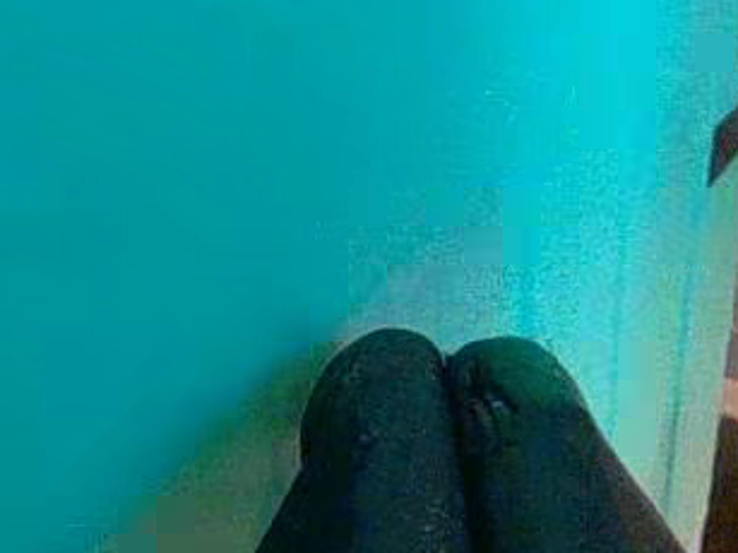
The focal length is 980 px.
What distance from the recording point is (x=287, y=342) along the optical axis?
9.8 centimetres

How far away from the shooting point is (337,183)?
10.0 centimetres

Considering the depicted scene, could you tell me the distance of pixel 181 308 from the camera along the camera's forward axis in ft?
0.28

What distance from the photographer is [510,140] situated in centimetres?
13.3

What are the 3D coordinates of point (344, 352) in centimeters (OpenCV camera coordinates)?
(-0.2, 0.7, 9.0)

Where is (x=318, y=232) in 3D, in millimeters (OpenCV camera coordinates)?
(-5, -4, 99)

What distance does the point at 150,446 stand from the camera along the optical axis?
84mm

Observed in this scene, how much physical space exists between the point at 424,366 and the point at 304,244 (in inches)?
0.74

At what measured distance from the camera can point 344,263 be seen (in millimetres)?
104

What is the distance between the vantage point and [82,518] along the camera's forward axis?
0.08 metres

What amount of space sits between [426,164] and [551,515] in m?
0.06

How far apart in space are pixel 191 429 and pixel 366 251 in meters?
0.03

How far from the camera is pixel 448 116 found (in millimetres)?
115

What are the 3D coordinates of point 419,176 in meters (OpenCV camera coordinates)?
(0.006, -0.011, 0.113)

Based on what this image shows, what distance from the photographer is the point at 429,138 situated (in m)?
0.11
